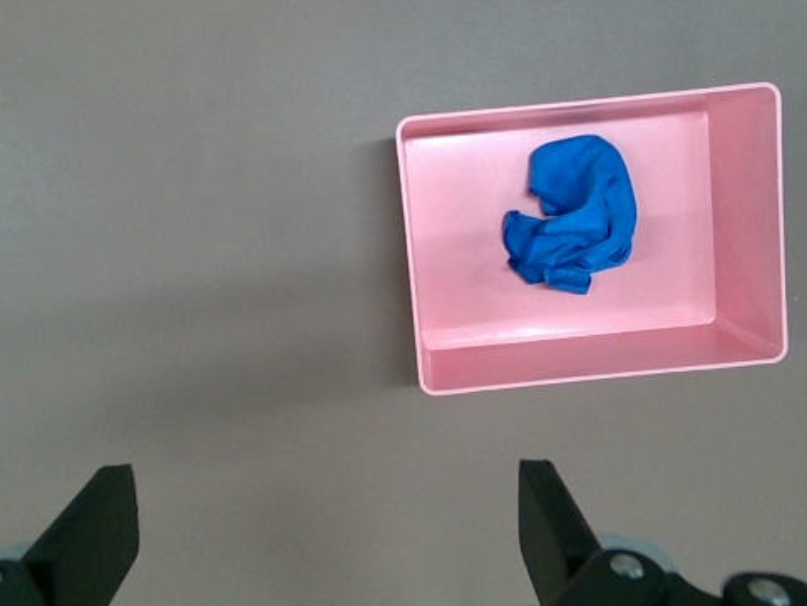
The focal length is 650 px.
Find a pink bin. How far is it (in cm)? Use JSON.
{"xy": [695, 302], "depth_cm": 64.9}
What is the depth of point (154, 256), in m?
0.652
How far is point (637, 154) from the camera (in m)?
0.631
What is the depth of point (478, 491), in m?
0.675
